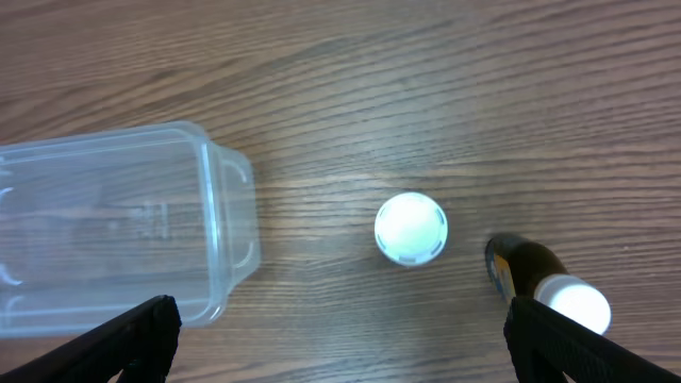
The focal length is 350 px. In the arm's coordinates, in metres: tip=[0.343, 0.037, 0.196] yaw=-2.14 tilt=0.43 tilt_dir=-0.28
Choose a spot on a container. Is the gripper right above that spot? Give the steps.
Container: at (129, 221)
Going straight down, the gripper lands at: (369, 226)
Offset right in the picture ≈ -0.235 m
Offset up in the picture ≈ -0.002 m
Picture right, in the arm's axes = (cos(yaw), sin(yaw)) = (cos(-2.14), sin(-2.14)) = (-0.539, -0.842)
Picture up, in the arm's axes = (-sin(yaw), cos(yaw)) = (0.842, -0.539)
Move = offset right × picture right + offset up × picture up = -0.235 × (-0.539, -0.842) + (-0.002) × (0.842, -0.539) = (0.125, 0.199) m
Target = tip + move = (0.343, 0.037) + (0.125, 0.199) = (0.468, 0.236) m
Length of the move = √(0.125² + 0.199²) = 0.235 m
Lined up (within 0.02 m)? 0.235 ≥ 0.02, so no
